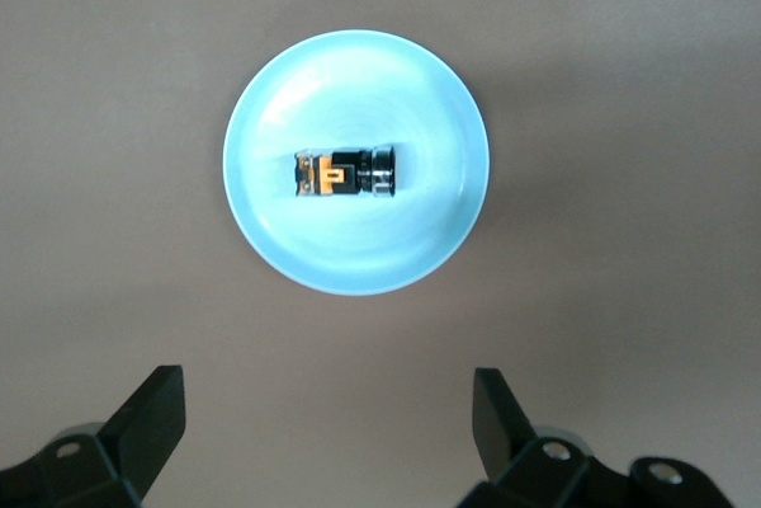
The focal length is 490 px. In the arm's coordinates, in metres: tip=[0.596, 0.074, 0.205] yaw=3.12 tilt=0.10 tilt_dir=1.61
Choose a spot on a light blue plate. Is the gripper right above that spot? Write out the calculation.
Light blue plate: at (343, 89)
Where the gripper would land: (343, 239)
Error right in the picture ≈ 0.002 m
Error up in the picture ≈ 0.110 m
Picture right, in the arm's axes = (cos(yaw), sin(yaw)) = (cos(3.12), sin(3.12)) = (-1.000, 0.022)
Picture up, in the arm's axes = (-sin(yaw), cos(yaw)) = (-0.022, -1.000)
Move = error right × picture right + error up × picture up = 0.002 × (-1.000, 0.022) + 0.110 × (-0.022, -1.000) = (-0.004, -0.110) m
Target = tip + move = (0.596, 0.074) + (-0.004, -0.110) = (0.592, -0.036) m
Length of the move = √((-0.004)² + (-0.110)²) = 0.110 m
Lined up (within 0.02 m)? 0.110 ≥ 0.02, so no
